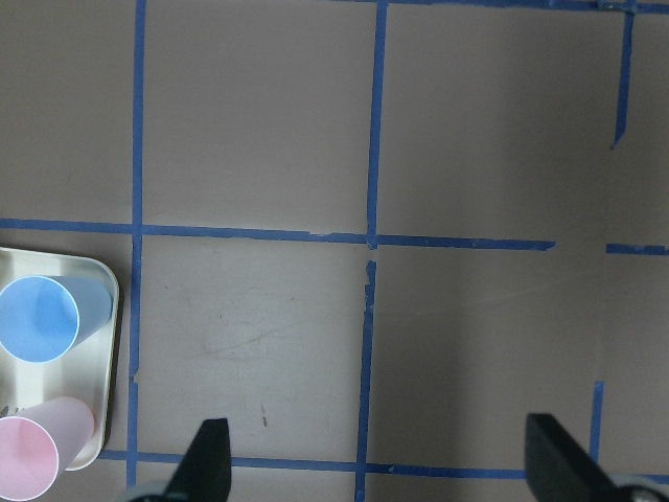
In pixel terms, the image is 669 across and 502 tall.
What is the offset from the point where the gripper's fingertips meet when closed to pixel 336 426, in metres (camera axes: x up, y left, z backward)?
(-0.122, 0.014, -0.342)

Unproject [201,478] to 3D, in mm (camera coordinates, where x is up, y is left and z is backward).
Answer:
(-54, 33, -117)

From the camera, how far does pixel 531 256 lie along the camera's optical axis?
491mm

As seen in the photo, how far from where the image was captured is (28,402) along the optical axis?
500mm

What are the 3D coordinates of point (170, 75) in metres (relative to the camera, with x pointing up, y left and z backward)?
(0.178, 0.167, -0.486)

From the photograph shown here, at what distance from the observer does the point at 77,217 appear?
49.4 centimetres

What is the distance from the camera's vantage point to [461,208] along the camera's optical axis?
490mm

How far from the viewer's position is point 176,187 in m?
0.492

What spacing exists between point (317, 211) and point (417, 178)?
4.20 inches

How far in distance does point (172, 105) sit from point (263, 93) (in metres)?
0.092

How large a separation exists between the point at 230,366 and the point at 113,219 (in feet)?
0.630

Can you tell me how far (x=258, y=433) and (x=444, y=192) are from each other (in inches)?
12.31

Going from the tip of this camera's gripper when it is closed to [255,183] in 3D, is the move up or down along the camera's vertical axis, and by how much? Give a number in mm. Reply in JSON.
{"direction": "up", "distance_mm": 128}

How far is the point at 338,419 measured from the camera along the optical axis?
502 millimetres

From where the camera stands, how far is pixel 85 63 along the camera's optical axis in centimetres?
48.6

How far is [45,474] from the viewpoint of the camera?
44.4 cm

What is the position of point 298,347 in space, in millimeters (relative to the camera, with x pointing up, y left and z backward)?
(-97, 40, -498)

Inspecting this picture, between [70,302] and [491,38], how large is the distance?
49.6 centimetres

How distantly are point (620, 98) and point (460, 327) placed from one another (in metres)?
0.279

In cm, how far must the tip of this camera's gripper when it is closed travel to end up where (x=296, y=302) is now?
34.0

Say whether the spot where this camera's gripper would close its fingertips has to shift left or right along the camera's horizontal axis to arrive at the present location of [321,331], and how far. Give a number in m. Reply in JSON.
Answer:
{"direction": "left", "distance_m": 0.029}

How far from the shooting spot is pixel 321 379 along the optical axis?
0.500m
